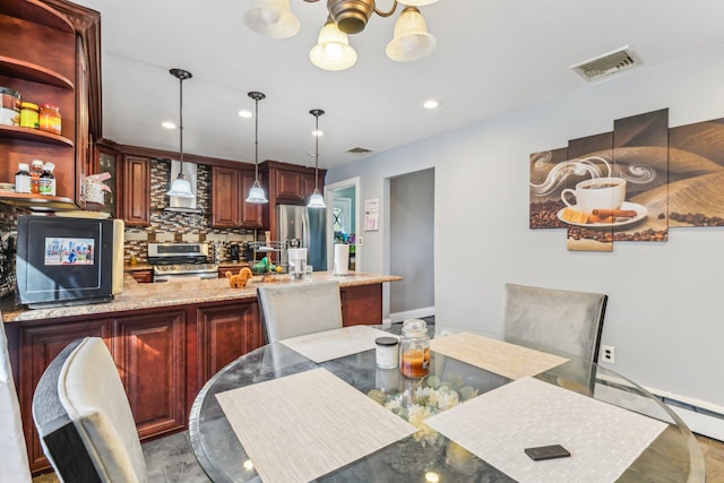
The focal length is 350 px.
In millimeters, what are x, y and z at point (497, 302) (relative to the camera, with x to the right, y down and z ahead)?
(1233, 557, 3176)

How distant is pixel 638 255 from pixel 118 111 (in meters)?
4.31

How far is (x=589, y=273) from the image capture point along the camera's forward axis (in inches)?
103

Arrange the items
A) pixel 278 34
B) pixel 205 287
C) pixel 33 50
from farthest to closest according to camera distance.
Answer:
pixel 205 287, pixel 33 50, pixel 278 34

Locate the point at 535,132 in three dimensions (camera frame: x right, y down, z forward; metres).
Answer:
(1.46, -0.91, 2.92)

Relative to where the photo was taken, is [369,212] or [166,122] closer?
[166,122]

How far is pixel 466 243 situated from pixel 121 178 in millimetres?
4097

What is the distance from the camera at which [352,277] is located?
3.04 metres

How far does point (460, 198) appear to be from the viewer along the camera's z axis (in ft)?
11.4

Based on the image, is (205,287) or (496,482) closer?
(496,482)

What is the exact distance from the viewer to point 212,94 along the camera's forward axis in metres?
2.74

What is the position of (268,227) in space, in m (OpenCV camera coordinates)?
(-1.36, -0.20, 5.07)

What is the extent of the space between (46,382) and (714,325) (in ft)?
10.0

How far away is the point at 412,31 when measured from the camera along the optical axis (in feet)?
4.00

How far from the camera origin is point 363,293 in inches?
119

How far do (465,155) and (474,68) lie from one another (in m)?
1.19

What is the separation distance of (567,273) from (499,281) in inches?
22.7

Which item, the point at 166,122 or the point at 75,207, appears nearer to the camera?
the point at 75,207

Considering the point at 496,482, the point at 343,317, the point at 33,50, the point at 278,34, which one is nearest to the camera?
the point at 496,482

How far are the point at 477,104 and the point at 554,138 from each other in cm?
67

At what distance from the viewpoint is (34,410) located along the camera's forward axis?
20.5 inches

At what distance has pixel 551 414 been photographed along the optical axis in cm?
91

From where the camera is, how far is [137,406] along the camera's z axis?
6.46 ft
